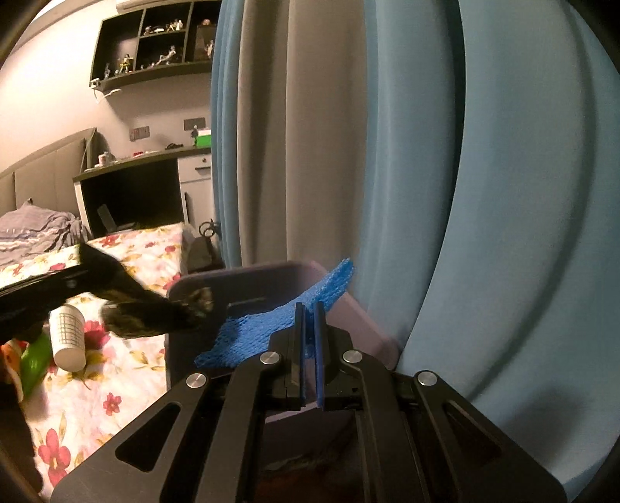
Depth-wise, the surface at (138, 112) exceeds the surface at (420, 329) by 1062 mm.
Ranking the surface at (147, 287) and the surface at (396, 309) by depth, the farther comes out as the surface at (147, 287).
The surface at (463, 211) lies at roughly 132 mm from the camera.
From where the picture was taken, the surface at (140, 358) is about 224 mm away.
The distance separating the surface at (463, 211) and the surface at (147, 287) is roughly 447 mm.
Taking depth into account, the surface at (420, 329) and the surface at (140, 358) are 316 mm apart.
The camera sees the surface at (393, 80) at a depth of 162 mm.
